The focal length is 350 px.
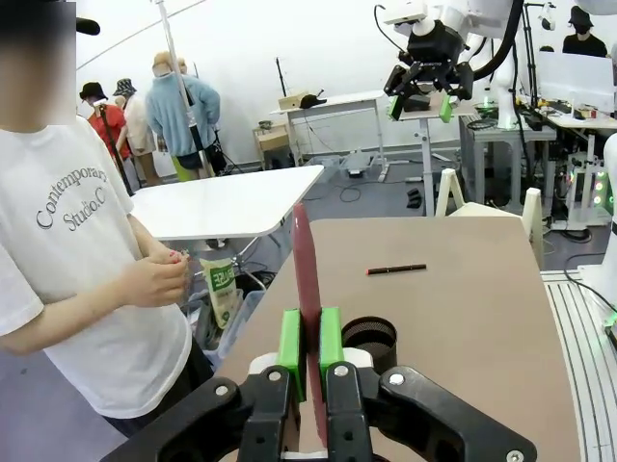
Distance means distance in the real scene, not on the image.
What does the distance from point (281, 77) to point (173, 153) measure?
198.3 centimetres

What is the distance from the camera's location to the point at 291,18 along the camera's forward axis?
374.3cm

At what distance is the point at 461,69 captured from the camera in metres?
0.470

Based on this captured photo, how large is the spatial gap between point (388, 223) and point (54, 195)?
2.600ft

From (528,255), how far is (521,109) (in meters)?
2.213

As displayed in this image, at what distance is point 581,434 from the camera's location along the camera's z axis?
0.414 meters

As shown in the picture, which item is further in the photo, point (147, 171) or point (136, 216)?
point (147, 171)

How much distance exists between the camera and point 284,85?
423.4 centimetres

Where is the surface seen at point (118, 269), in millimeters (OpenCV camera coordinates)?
(-335, 49, 539)

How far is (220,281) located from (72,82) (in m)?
1.629

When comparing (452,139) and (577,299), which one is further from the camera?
(452,139)

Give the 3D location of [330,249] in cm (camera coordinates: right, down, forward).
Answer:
(4.7, 2.3, 88.2)

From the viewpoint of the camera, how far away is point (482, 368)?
484mm

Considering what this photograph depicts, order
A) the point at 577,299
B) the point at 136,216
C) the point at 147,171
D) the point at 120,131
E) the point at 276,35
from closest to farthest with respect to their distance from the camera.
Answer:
the point at 577,299, the point at 136,216, the point at 120,131, the point at 147,171, the point at 276,35

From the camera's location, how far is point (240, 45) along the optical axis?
408.4cm

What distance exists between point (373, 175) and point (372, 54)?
154.0 cm

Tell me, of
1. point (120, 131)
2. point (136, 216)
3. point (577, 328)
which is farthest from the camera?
point (120, 131)

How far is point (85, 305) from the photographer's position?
1.393 feet

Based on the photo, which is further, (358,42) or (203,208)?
(358,42)

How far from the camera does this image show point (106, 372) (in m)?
0.535

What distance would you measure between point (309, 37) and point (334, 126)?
3.936ft

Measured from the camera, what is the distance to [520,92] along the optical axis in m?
2.467

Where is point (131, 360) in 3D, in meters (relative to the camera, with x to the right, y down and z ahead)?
(-0.342, 0.228, 0.576)
